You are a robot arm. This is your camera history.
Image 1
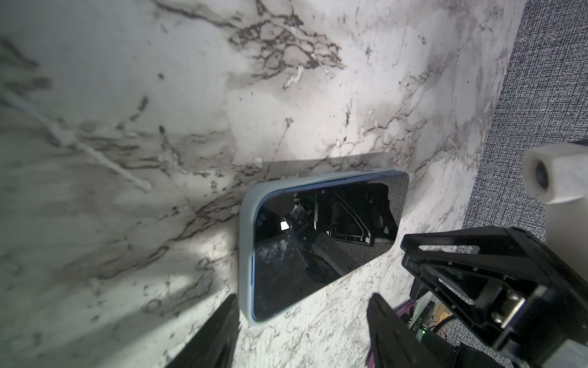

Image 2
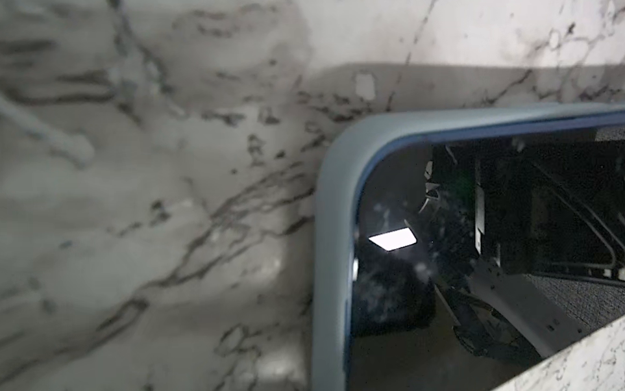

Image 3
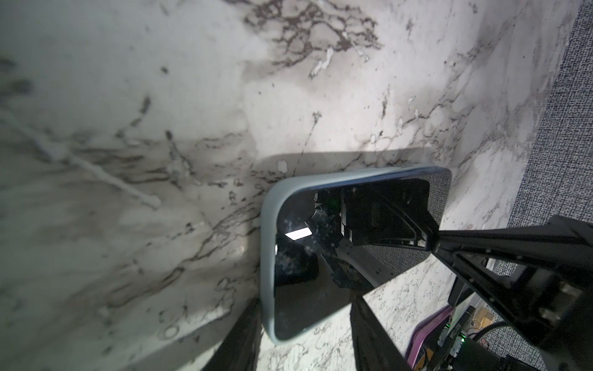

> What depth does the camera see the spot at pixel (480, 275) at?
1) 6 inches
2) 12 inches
1)
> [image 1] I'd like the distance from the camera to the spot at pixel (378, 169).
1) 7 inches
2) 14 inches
1)
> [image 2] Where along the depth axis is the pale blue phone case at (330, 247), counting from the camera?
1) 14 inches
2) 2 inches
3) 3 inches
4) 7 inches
3)
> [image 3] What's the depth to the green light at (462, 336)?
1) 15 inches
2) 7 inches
1)
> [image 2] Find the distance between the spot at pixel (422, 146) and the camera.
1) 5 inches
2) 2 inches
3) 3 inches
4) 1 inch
3)
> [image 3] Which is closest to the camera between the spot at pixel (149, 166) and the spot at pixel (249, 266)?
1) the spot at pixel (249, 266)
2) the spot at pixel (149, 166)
2)
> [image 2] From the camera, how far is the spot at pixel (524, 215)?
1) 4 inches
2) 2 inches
1)
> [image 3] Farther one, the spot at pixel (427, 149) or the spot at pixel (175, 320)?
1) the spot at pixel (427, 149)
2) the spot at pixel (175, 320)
1)
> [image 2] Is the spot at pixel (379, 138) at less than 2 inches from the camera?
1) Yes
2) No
2)
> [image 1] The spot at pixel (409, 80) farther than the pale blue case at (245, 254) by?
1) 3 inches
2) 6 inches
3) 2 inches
1)
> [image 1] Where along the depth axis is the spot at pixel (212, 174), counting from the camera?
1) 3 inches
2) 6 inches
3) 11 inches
1)
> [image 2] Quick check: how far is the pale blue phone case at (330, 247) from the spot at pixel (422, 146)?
1 inch
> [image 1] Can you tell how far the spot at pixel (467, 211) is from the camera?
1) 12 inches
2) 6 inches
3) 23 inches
3)
